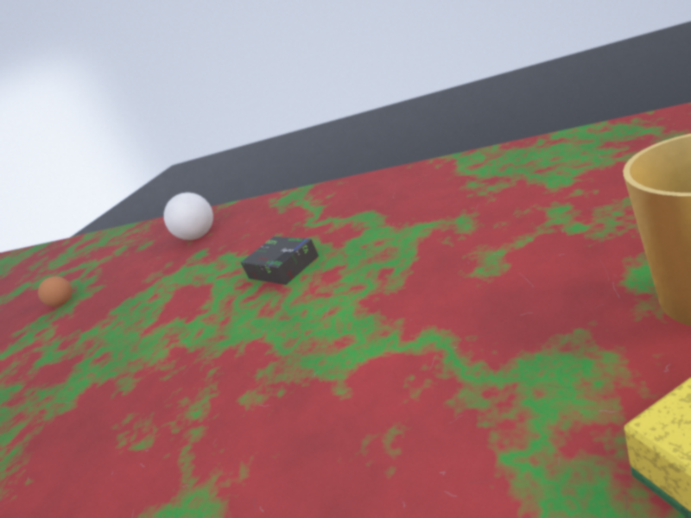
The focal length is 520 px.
Input: From where the camera is, is the box at pixel <280, 259> the more distant one compared to the ball at pixel <54, 291>? (Y/N)
Output: N.
Input: what is distance between the box at pixel <280, 259> and the ball at pixel <54, 291>
Roughly is fine.
Output: 14 in.
Input: Report the point-to-point distance between the point at <214, 441> and the point at <600, 148>. Roughly is fine.
Output: 18 in.
Input: Estimate the camera's range to the point at <675, 236>. Roughly is fine.
Output: 10 in.
Input: camera to the point at <686, 321> distance pls
Roughly is fine.
Output: 12 in.
Input: How much distance separates the camera from the point at <60, 294>? Roughly is fine.
Output: 27 in.
Input: the depth at the point at <600, 148>? Roughly is fine.
Output: 21 in.
Input: Is the camera closer to the point at <214, 441> than to the point at <685, 407>? (Y/N)
Output: N.
